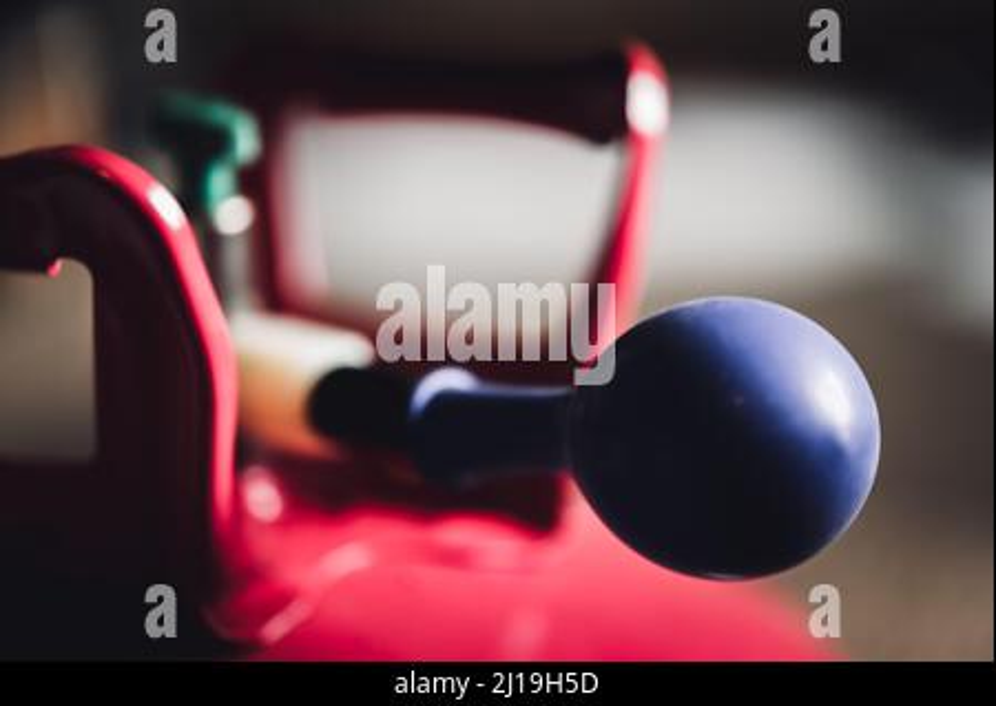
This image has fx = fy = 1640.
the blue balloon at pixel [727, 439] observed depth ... 42.0 cm
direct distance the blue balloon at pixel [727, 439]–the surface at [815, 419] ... 2.4 cm
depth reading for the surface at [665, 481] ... 42.6 cm
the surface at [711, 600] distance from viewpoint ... 60.5 cm
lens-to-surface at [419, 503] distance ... 62.0 cm
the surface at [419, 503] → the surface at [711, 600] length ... 11.5 cm
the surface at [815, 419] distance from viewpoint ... 42.3 cm
